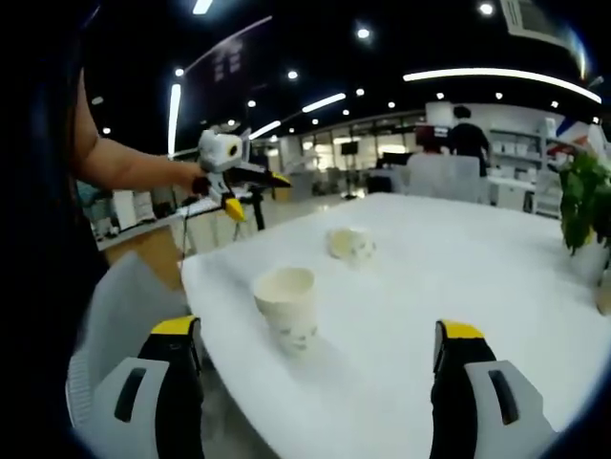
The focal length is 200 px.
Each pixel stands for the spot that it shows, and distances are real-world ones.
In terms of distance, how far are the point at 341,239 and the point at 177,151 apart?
6783 millimetres

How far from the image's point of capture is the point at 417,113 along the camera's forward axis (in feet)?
13.931

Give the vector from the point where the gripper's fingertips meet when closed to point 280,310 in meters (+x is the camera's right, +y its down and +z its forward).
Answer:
(-0.047, 0.024, 0.064)

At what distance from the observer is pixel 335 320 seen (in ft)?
0.941

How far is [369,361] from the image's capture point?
0.670ft

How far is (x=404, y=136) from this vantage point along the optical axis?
4712 millimetres

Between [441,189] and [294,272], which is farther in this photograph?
[441,189]

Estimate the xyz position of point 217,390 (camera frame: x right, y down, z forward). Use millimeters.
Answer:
(-127, 203, 176)

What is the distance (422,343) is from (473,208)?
2.835ft

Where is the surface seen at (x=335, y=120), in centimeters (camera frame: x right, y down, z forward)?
(56.0, -314.0, 509.5)

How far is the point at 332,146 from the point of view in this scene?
5316 millimetres

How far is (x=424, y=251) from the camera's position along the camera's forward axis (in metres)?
0.457

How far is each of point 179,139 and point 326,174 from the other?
4.415 metres

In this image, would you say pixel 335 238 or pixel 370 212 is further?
pixel 370 212

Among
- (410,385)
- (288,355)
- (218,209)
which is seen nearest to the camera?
(410,385)

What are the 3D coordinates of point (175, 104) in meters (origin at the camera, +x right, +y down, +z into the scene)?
(-2.606, -2.359, 2.498)

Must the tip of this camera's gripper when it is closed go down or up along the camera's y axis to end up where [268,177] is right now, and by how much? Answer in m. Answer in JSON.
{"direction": "up", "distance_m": 0.171}

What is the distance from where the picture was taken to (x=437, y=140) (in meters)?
2.391

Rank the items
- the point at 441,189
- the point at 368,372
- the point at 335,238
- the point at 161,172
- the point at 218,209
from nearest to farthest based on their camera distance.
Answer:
the point at 368,372
the point at 161,172
the point at 335,238
the point at 218,209
the point at 441,189

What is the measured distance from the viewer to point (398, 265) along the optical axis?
414mm

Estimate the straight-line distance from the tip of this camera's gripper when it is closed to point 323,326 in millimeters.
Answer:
173

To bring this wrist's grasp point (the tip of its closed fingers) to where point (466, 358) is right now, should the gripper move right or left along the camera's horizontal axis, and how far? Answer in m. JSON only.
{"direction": "right", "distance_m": 0.055}

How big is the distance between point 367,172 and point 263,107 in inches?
127.62

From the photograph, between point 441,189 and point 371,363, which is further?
point 441,189

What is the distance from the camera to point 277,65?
0.499 m

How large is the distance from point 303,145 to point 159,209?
4945 millimetres

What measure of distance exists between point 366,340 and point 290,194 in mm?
5447
